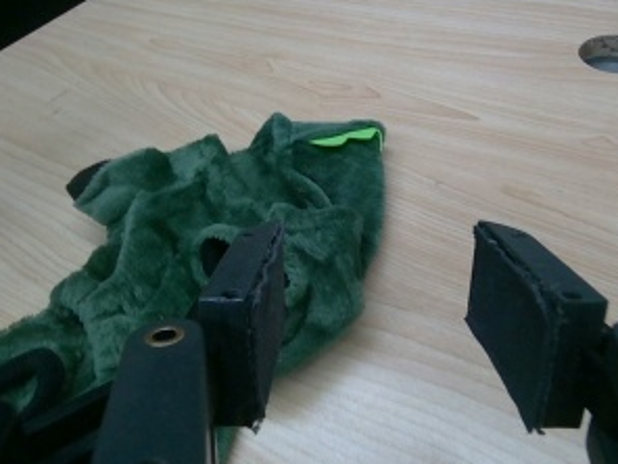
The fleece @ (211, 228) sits 21.8 centimetres from the camera.
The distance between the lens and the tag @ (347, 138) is 25.9 centimetres.
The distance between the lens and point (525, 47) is 32.3 centimetres.
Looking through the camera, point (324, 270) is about 19.8 centimetres away.
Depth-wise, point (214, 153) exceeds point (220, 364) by 20.5 centimetres.
